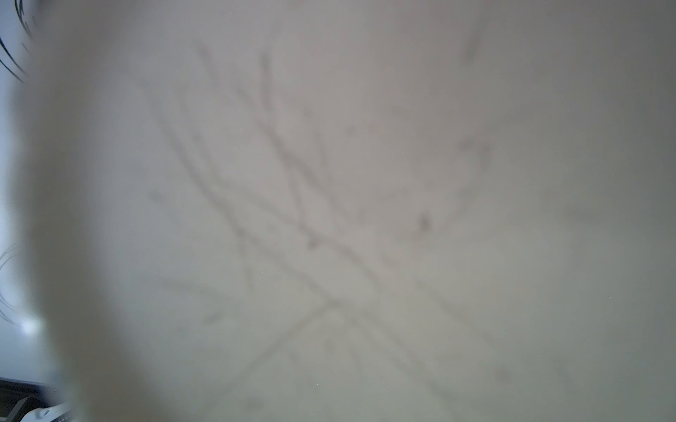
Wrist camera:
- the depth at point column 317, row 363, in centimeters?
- ~7.1 centimeters
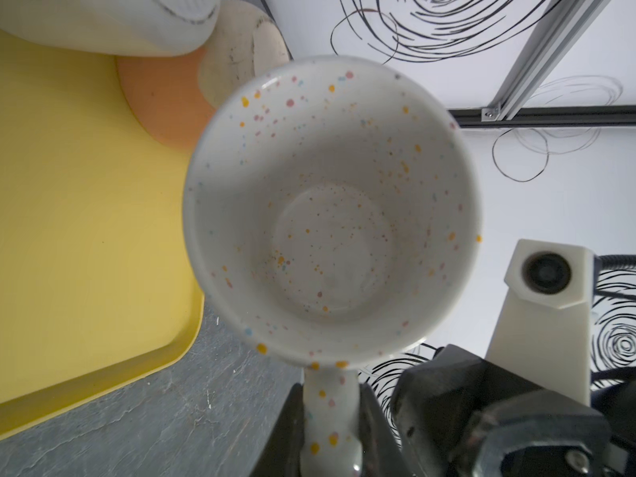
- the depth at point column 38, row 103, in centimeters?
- ~14.9 centimeters
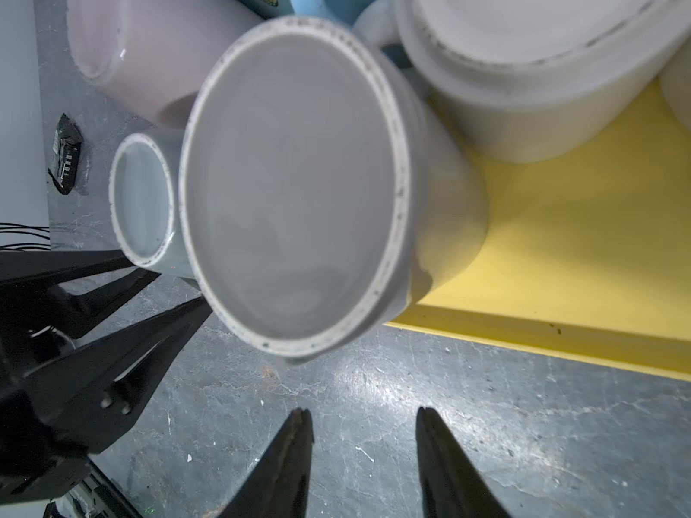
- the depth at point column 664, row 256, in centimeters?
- ~11.3 centimeters
